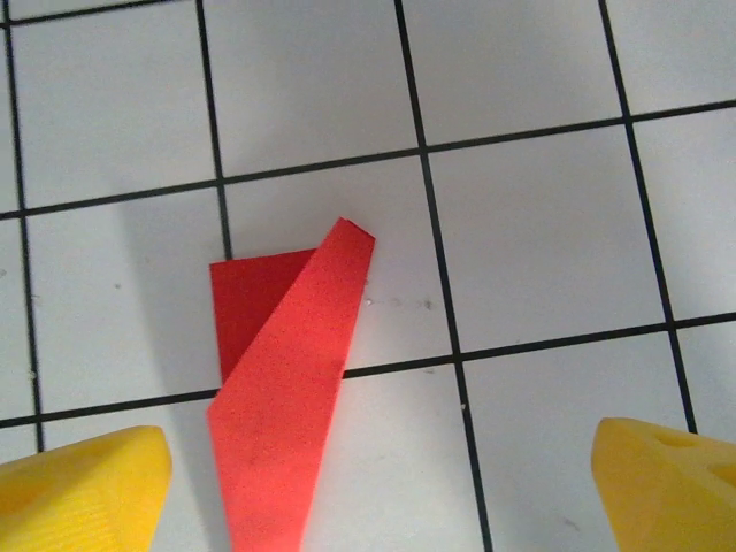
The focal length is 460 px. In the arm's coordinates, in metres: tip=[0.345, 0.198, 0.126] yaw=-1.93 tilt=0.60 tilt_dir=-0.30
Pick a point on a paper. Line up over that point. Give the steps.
Paper: at (282, 403)
Going straight down, the gripper lands at: (386, 389)
Offset right in the image: about -0.046 m
Offset up in the image: about -0.003 m
Image right, in the arm's axes = (cos(yaw), sin(yaw)) = (cos(-1.93), sin(-1.93)) = (-0.352, -0.936)
Image up, in the arm's axes = (-sin(yaw), cos(yaw)) = (0.936, -0.352)
Move = offset right * image right + offset up * image up = -0.046 * (-0.352, -0.936) + (-0.003) * (0.936, -0.352) = (0.013, 0.044) m
Goal = tip + move = (0.345, 0.198) + (0.013, 0.044) = (0.358, 0.242) m
Distance to move = sqrt(0.013^2 + 0.044^2) = 0.046 m
Already lined up (within 0.02 m)? 0.046 >= 0.02, so no
